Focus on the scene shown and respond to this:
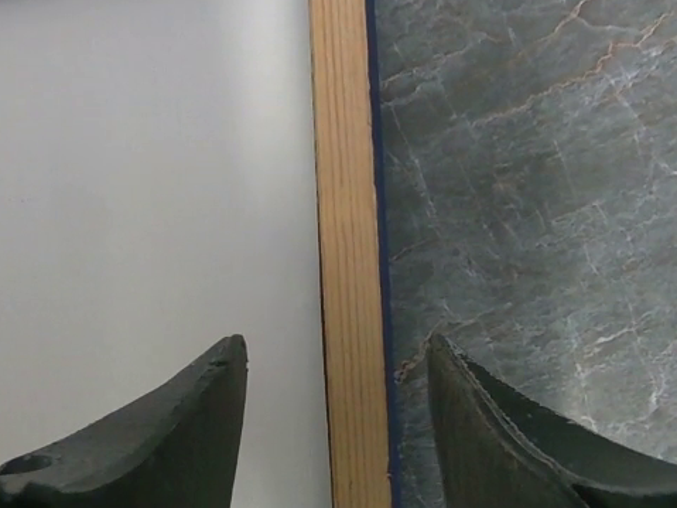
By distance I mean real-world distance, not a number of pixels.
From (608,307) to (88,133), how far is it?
6.35 inches

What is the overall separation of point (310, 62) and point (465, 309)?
82mm

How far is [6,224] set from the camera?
196mm

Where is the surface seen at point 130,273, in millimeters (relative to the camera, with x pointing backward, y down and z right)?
(-186, 6, -63)

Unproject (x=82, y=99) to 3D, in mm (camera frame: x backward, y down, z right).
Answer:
(-193, -48, -80)

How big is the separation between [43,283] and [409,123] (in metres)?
0.124

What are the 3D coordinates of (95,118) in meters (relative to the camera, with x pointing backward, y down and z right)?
(-0.192, -0.042, -0.076)

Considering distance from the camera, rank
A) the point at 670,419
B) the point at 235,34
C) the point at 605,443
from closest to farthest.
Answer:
1. the point at 605,443
2. the point at 670,419
3. the point at 235,34

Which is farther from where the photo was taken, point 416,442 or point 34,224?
point 34,224

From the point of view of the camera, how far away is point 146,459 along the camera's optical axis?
7.5 centimetres

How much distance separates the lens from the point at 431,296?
17.1 centimetres

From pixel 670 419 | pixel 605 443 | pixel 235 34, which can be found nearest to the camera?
pixel 605 443

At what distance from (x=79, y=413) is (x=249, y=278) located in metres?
0.069

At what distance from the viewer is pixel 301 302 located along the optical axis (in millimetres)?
173

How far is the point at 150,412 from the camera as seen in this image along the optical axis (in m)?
0.094

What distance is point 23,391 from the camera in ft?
0.628

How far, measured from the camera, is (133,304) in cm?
18.5

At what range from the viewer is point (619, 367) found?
0.521ft

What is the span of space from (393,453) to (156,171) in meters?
0.108

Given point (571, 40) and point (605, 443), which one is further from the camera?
point (571, 40)

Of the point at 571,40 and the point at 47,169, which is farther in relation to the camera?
the point at 47,169

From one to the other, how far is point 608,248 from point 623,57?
0.166ft

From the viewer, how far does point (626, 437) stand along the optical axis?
0.516ft
